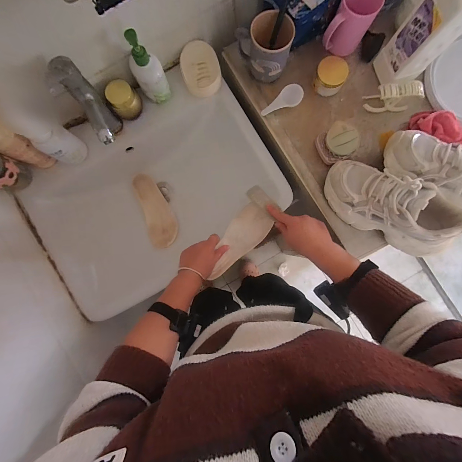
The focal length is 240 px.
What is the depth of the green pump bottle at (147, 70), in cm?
50.0
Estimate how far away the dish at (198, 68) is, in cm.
56.6
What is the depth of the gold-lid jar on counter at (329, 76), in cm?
53.6
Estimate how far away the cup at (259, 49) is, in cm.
51.2
